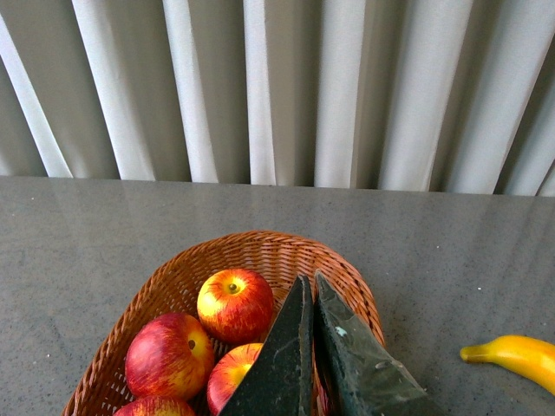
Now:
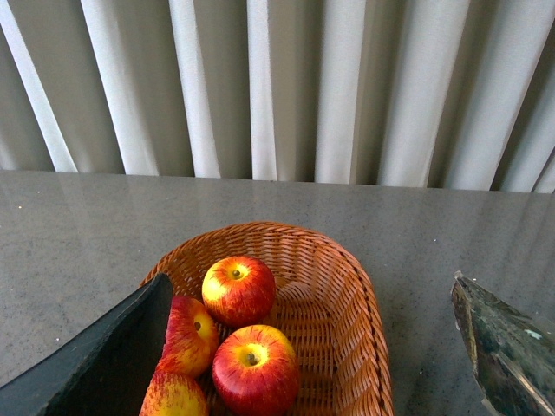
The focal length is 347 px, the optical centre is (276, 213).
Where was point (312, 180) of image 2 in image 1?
[312, 185]
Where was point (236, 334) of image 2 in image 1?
[232, 354]
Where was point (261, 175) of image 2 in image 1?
[259, 180]
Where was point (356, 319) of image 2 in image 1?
hidden
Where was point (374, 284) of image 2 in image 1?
[375, 295]
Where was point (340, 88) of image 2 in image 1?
[339, 91]
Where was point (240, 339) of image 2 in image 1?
[236, 359]
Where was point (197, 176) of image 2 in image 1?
[194, 181]
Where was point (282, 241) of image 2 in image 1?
[280, 251]
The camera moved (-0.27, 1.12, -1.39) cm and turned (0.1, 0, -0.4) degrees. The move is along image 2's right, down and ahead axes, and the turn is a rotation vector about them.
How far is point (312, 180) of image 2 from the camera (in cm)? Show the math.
Same point in image 1: (312, 185)
Lens distortion: small
With the camera's turn undone = (312, 185) rotated by (-0.1, 0, 0.4) degrees = (312, 186)
Disparity in y = 186 − 180 = 6 px, too small to triangulate
Depth ≈ 72.7 cm
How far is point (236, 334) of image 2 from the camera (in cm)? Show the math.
Same point in image 1: (232, 354)
Lens distortion: small
With the camera's turn undone = (232, 354) rotated by (-0.1, 0, 0.4) degrees = (231, 354)
Disparity in y = 354 − 334 = 20 px
Pixels from centre = 354 − 213 = 141 px
Depth = (focal length × move down − pixels from centre × move ahead) / disparity = (347 × 1.12 − 141 × (-1.39)) / 20 = (388.64 − (-195.99)) / 20 = 584.63 / 20 = 29.2 cm
